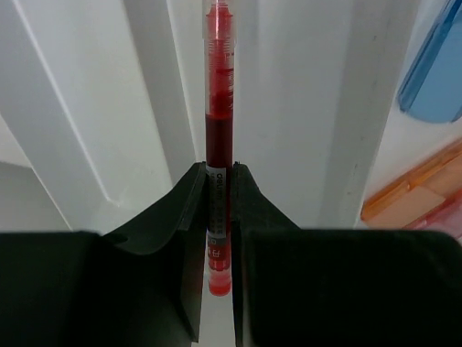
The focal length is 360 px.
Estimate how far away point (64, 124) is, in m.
0.242
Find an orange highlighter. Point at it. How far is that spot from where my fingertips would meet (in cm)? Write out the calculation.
Where the fingertips would meet: pixel (218, 172), depth ≈ 14.9 cm
Orange highlighter: pixel (413, 195), depth ≈ 19.6 cm
Ahead = object depth - fingertip depth = 19.6 - 14.9 = 4.7 cm
Right of the fingertips ≈ 10.5 cm
Down from the fingertips ≈ 1.9 cm
Total distance = sqrt(ahead^2 + right^2 + down^2) = sqrt(4.7^2 + 10.5^2 + 1.9^2) = 11.7 cm
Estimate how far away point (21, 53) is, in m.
0.201
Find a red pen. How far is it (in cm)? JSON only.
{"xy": [216, 81], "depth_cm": 11.1}
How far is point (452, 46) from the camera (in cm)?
13.7
